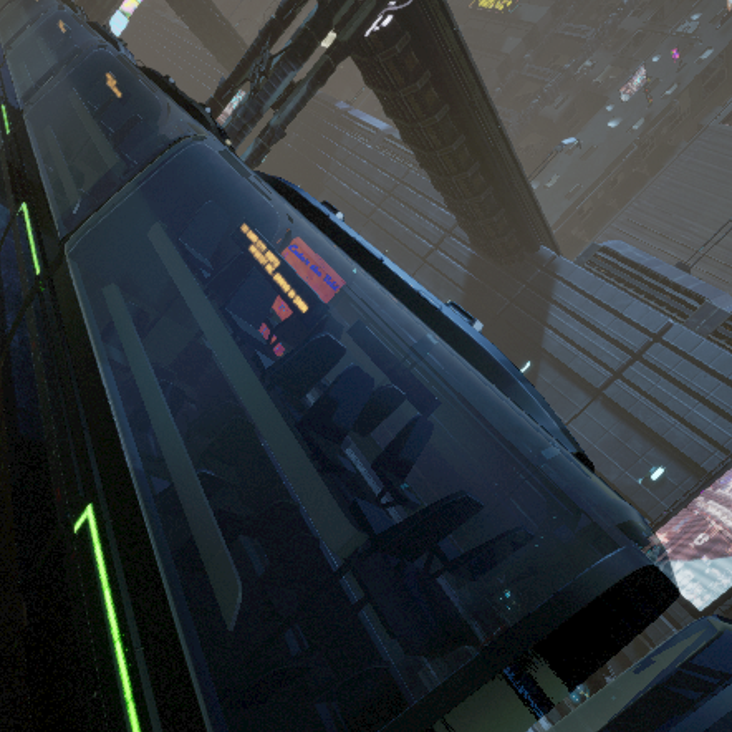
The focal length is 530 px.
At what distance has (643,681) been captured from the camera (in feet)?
52.0

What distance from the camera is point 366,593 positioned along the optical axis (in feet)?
11.7

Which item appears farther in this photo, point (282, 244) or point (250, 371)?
point (282, 244)

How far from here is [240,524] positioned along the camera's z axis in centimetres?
495

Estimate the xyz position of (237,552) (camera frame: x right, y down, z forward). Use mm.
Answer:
(-1608, 2338, 6310)

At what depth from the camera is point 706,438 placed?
18.0m

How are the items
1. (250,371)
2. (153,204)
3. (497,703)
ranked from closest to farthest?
(497,703) → (250,371) → (153,204)

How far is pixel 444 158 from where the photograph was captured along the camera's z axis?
66.8 ft

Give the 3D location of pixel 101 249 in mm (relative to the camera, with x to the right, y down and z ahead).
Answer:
(-4013, -1710, 8090)

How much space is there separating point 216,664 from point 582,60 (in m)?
51.0

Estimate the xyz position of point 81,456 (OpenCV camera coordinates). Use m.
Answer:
(-2.99, 0.97, 5.38)

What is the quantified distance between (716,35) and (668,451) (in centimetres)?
3645

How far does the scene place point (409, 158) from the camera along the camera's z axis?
111 feet

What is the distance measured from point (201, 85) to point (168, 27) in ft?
79.2

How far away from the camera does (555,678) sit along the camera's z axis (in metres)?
3.47

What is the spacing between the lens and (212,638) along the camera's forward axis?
4.78 meters

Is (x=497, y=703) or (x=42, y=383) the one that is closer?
(x=497, y=703)

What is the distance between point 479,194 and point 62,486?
773 inches

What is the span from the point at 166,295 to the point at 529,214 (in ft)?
61.8

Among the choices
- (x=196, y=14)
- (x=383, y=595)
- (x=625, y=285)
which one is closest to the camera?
(x=383, y=595)

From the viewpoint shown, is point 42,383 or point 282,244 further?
point 282,244

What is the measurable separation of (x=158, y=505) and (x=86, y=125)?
920 centimetres

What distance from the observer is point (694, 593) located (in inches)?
632
